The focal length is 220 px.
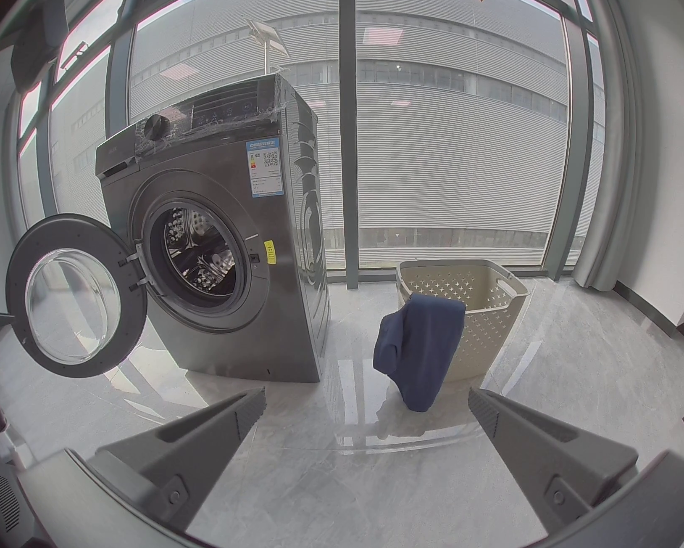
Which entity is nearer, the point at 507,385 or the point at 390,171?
the point at 507,385

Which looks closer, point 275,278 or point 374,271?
point 275,278

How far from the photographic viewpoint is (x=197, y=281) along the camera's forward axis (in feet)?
2.55

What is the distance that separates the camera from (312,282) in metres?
0.63

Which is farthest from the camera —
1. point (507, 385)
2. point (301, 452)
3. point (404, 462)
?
point (507, 385)

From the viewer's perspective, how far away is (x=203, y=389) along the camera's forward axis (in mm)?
667

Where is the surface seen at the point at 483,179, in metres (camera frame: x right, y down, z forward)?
(0.822, -0.566, 1.072)

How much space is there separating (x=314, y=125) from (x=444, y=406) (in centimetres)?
98.3

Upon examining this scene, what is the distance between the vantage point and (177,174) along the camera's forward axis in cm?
39.8

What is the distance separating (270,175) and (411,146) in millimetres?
943

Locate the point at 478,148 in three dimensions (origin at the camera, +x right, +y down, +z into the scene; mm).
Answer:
(756, -723, 992)

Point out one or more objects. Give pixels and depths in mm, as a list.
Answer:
- blue garment [420, 345]: 488 mm

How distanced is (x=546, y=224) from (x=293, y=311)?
5.762 feet

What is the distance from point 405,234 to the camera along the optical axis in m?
1.25

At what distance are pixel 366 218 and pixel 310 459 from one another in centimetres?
112.8

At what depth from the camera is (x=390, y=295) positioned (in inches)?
45.59

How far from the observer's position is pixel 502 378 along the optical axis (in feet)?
1.99

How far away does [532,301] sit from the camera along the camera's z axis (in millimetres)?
986
